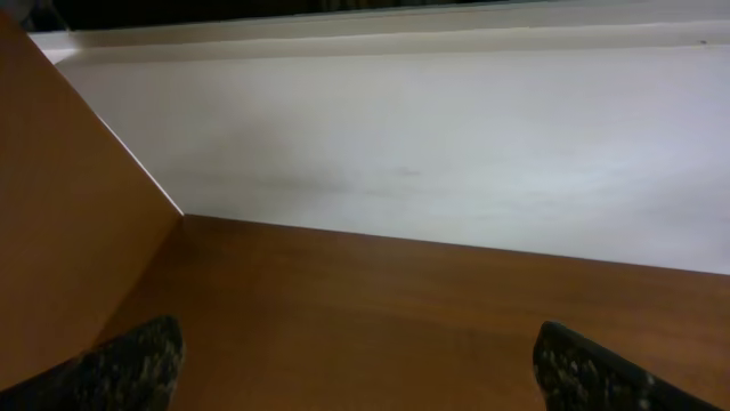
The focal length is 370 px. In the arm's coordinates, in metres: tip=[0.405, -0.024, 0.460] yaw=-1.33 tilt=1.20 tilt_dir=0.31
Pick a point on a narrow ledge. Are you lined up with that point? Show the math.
Narrow ledge: at (342, 43)
Where the gripper would land, going straight down: below the picture
Error right in the picture ≈ -0.045 m
Error up in the picture ≈ 0.389 m
Picture right, in the arm's axes = (cos(yaw), sin(yaw)) = (cos(-1.33), sin(-1.33)) = (0.238, -0.971)
Picture up, in the arm's axes = (-sin(yaw), cos(yaw)) = (0.971, 0.238)
Move = error right × picture right + error up × picture up = -0.045 × (0.238, -0.971) + 0.389 × (0.971, 0.238) = (0.367, 0.136) m
Goal = tip + move = (0.405, -0.024) + (0.367, 0.136) = (0.772, 0.112) m
Distance to move = √(0.367² + 0.136²) = 0.391 m
Lined up (within 0.02 m)? 0.391 ≥ 0.02, so no
